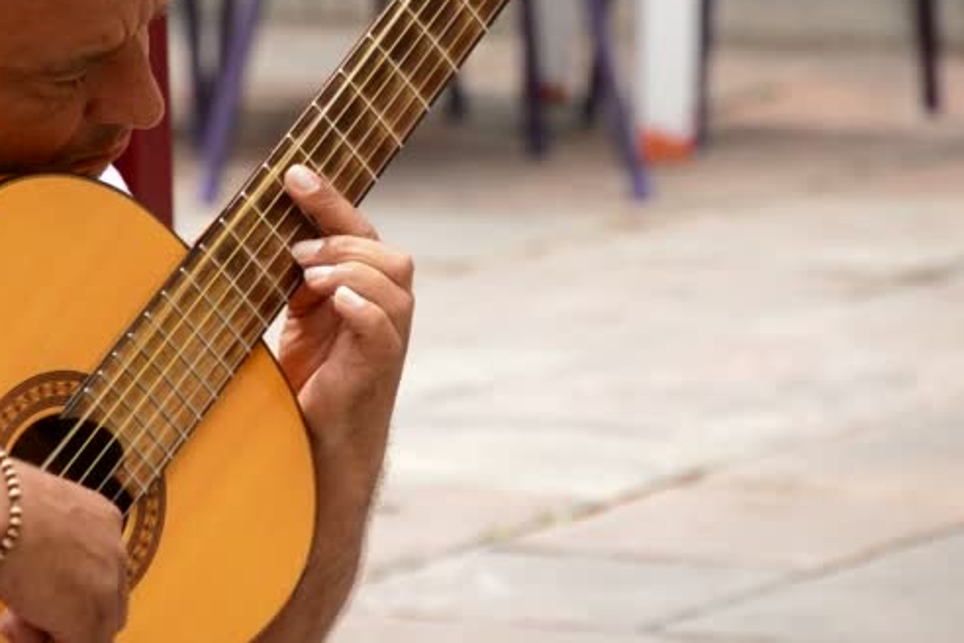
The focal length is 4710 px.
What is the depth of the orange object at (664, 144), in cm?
1284.5
